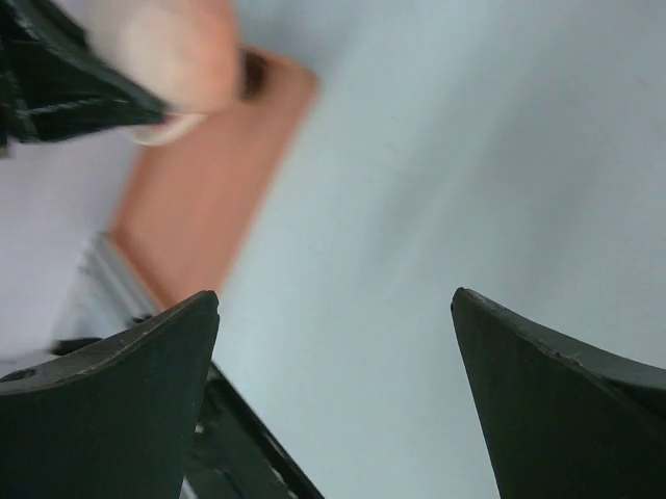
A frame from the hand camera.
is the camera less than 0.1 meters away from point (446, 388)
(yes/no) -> No
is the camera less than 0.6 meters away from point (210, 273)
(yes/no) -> Yes
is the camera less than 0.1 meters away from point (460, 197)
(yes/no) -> No
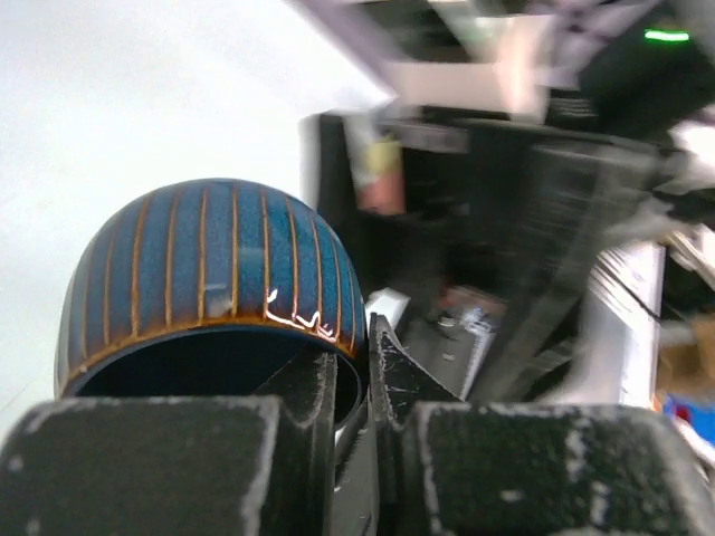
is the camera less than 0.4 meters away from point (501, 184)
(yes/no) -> Yes
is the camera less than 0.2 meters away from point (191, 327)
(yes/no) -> Yes
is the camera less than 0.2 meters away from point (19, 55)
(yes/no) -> No
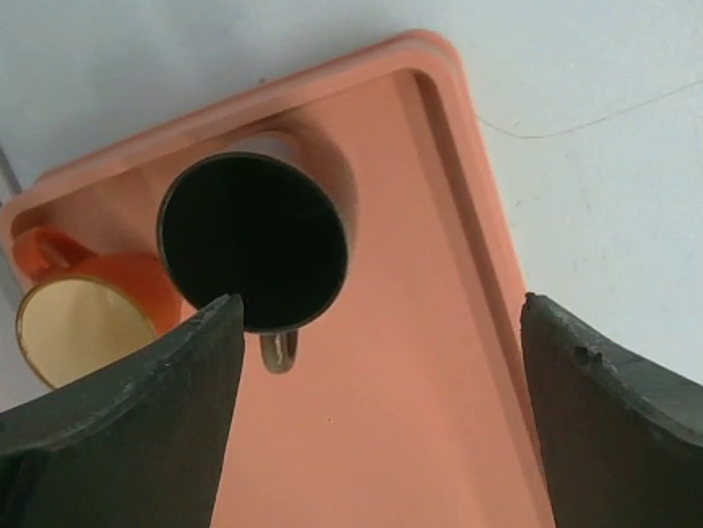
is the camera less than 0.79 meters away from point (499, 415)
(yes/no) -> Yes
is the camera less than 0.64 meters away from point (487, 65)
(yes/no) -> Yes
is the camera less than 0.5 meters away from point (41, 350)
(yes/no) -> Yes
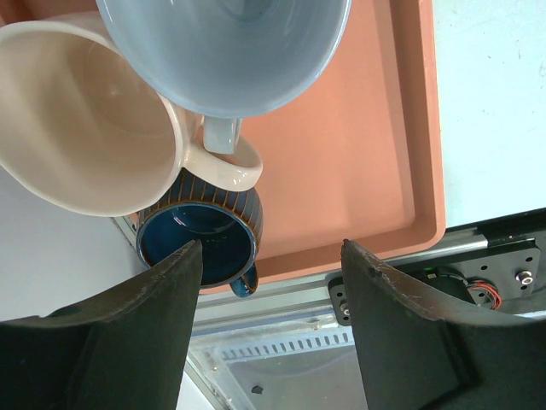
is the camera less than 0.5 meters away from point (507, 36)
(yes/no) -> Yes
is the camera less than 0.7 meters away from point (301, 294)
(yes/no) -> Yes
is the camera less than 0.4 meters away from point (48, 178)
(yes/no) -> Yes
